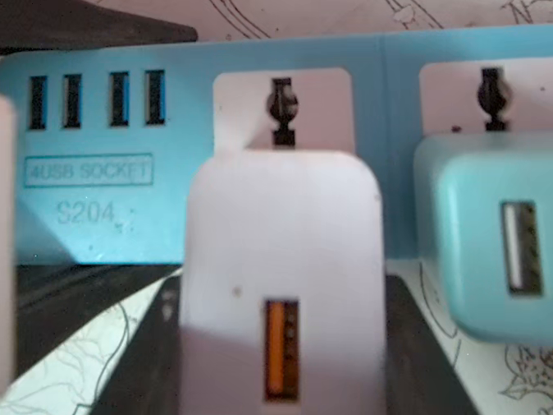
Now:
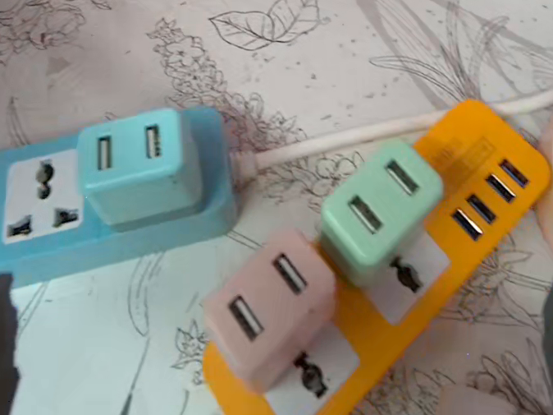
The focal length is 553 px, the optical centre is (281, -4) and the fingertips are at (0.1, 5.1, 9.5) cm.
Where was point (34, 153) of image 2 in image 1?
[255, 57]
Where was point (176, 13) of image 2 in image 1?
out of view
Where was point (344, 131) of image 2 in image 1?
out of view
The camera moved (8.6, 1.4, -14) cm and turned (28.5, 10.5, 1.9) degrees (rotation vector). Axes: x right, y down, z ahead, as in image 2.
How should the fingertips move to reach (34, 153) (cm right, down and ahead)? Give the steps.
In image 1: (255, 57)
Lens distortion: small
With the camera's turn undone = (255, 57) rotated by (-28.5, -10.5, -1.9) degrees = (140, 391)
Shift in y = 391 - 153 = 238 px
Pixels from centre = 391 - (-4) = 395 px
Depth = (focal length * move down - pixels from centre * move ahead) / shift = (553 * 1.4 - 395 * (-14)) / 238 = (774.2 - (-5530)) / 238 = 6304.2 / 238 = 26.5 cm
Right of the camera ≈ -11.8 cm
Down from the camera ≈ 7.0 cm
Offset = (right, down, depth) - fingertips = (-11.8, 7.0, 26.5) - (0.1, 5.1, 9.5) = (-11.9, 1.9, 17.0) cm
Between the fingers? no
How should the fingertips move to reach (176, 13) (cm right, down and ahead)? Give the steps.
In image 1: out of view, so can't triangulate
Depth by eye ≈ 33.5 cm
Right of the camera = (x - centre x) * depth / focal length = (176 - 281) * 33.5 / 553 = -6.4 cm
Down from the camera = (y - centre y) * depth / focal length = (13 - (-4)) * 33.5 / 553 = 1.0 cm
Offset = (right, down, depth) - fingertips = (-6.4, 1.0, 33.5) - (0.1, 5.1, 9.5) = (-6.5, -4.1, 24.0) cm
Between the fingers? no
